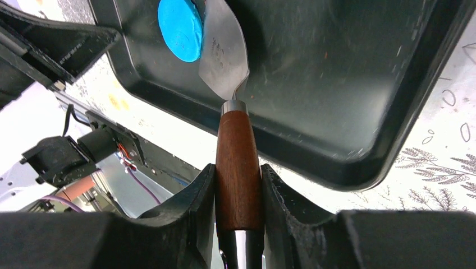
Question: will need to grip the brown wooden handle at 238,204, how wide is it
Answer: 2.3cm

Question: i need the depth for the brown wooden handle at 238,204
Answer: 11.3cm

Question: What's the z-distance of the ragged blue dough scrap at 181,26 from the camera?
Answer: 23.3cm

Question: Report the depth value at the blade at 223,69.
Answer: 22.2cm

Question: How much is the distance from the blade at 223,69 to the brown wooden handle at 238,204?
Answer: 14.4cm

